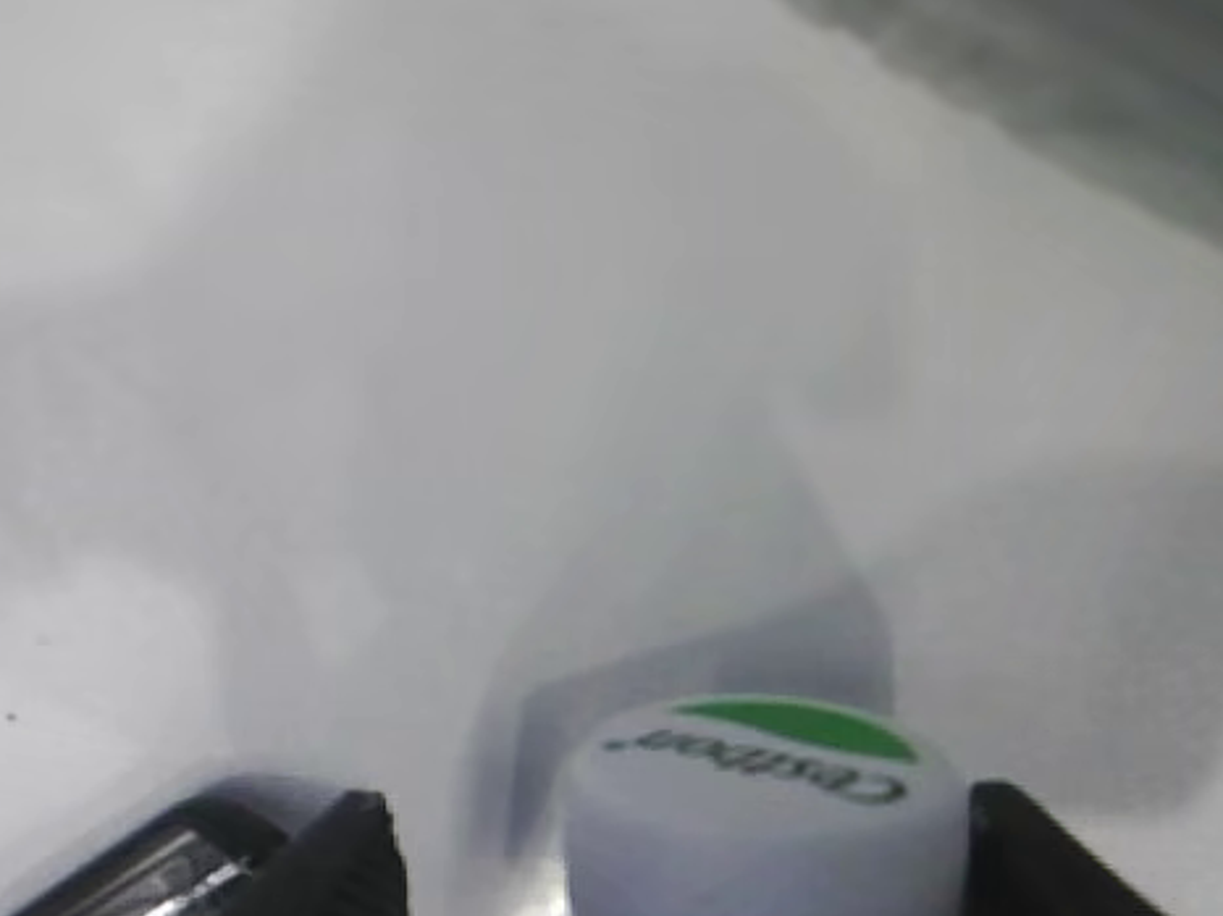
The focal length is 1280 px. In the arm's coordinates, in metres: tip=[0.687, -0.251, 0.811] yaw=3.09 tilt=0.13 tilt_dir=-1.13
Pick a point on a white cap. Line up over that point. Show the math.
White cap: at (767, 846)
Where the gripper would land: (666, 824)
Gap right in the image ≈ 0.008 m
Gap up in the image ≈ 0.012 m
Image right, in the arm's axes = (cos(yaw), sin(yaw)) = (cos(3.09), sin(3.09)) = (-0.999, 0.052)
Image up, in the arm's axes = (-sin(yaw), cos(yaw)) = (-0.052, -0.999)
Move = gap right × image right + gap up × image up = 0.008 × (-0.999, 0.052) + 0.012 × (-0.052, -0.999) = (-0.009, -0.012) m
New position = tip + move = (0.687, -0.251) + (-0.009, -0.012) = (0.678, -0.263) m
Distance to move = √((-0.009)² + (-0.012)²) = 0.015 m
Lined up already (within 0.02 m)? 0.015 < 0.02, so yes
